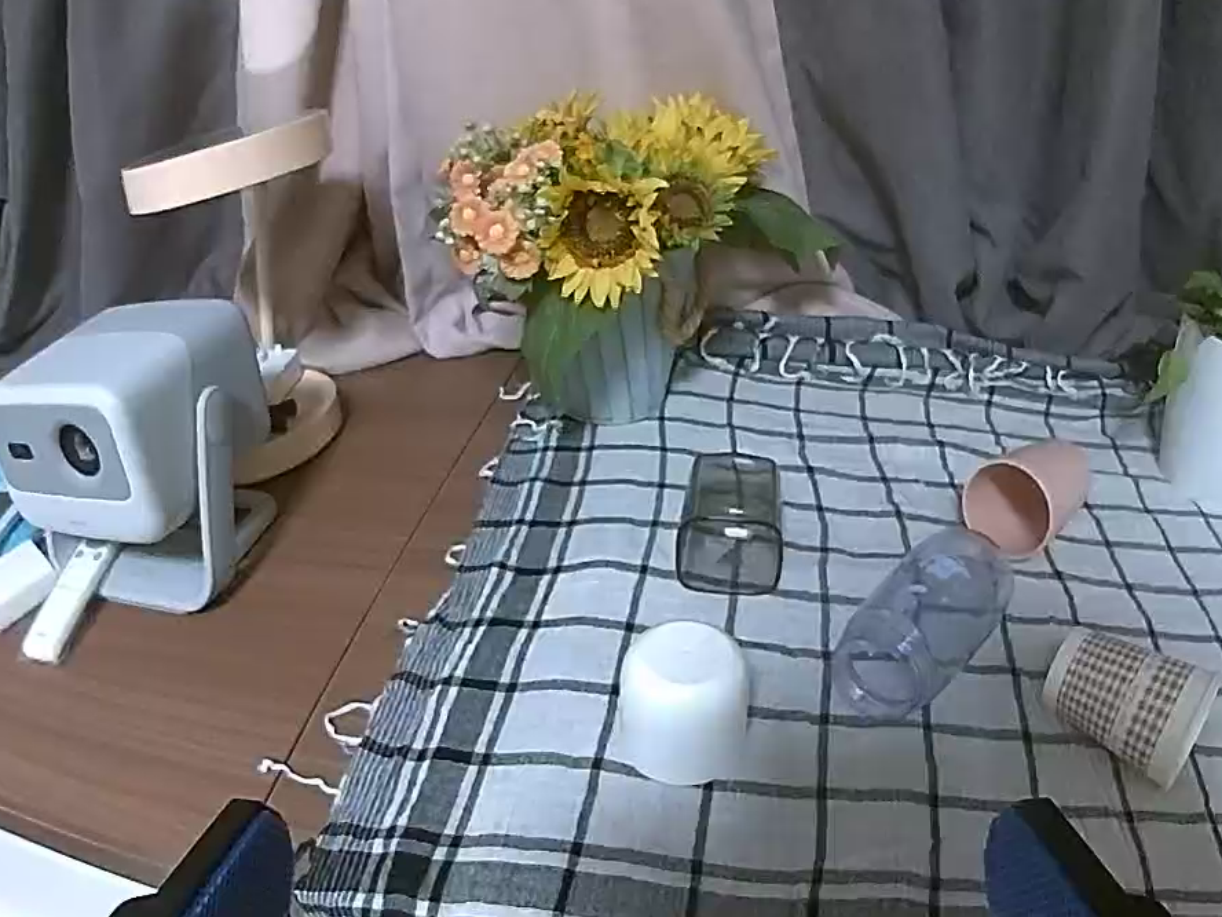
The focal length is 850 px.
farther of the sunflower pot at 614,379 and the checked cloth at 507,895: the sunflower pot
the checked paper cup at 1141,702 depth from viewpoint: 15.3 inches
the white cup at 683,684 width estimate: 2.5 inches
